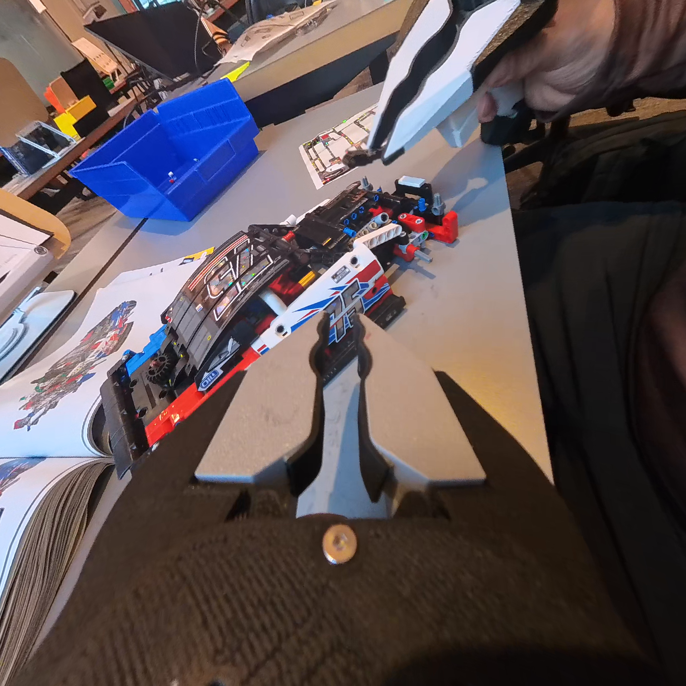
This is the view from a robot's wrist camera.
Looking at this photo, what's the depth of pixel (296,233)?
About 222 millimeters.
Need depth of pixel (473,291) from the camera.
About 196 millimeters.
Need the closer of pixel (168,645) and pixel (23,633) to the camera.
Pixel (168,645).
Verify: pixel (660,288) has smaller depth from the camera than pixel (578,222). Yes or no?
Yes.
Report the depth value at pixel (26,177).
About 1493 millimeters.
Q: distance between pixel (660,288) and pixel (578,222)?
About 112 millimeters.
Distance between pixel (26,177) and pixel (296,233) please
About 2190 millimeters.
